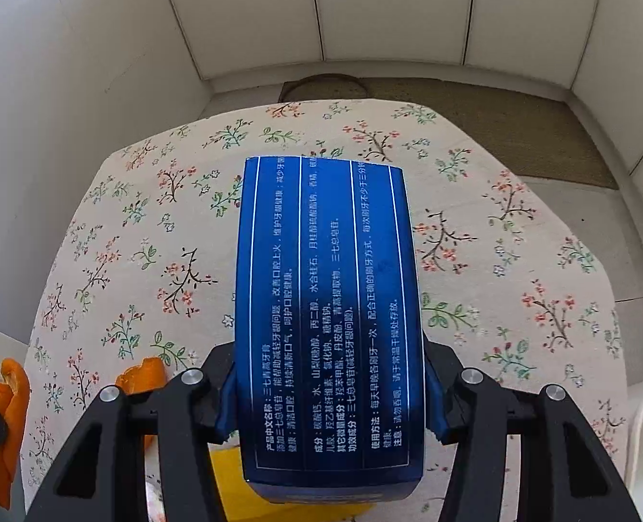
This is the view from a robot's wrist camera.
Query: depth of pixel (x=380, y=320)
Answer in a sentence.
Result: Pixel (x=380, y=320) lies at roughly 8.3 centimetres from the camera.
Query: depth of pixel (x=387, y=311)
Answer in a sentence.
Result: Pixel (x=387, y=311) lies at roughly 8.4 centimetres from the camera.
Query: depth of pixel (x=264, y=363)
Answer in a sentence.
Result: Pixel (x=264, y=363) lies at roughly 7.9 centimetres from the camera.
